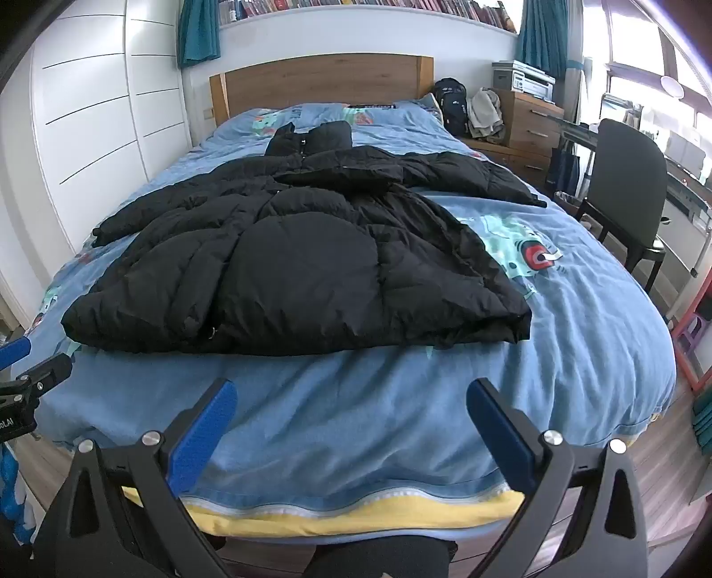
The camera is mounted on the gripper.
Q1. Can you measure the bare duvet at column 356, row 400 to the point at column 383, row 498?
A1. 88 mm.

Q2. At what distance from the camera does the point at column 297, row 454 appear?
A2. 188 mm.

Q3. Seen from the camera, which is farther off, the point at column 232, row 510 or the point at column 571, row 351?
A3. The point at column 571, row 351.

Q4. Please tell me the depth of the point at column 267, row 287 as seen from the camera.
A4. 229 mm.

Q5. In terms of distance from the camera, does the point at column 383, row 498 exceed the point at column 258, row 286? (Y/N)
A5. N.

